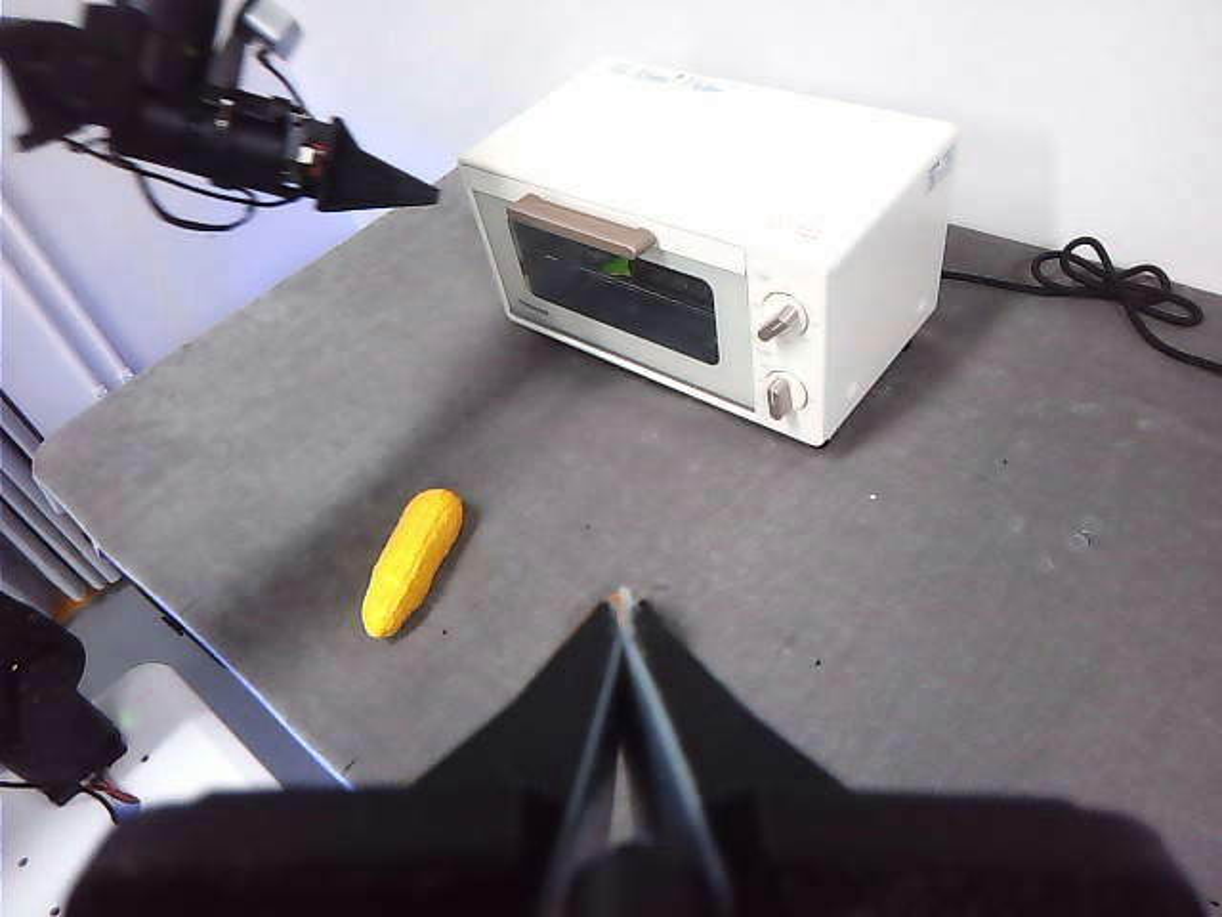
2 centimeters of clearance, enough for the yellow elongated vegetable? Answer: No
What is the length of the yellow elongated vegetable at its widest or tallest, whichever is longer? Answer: About 12.7 centimeters
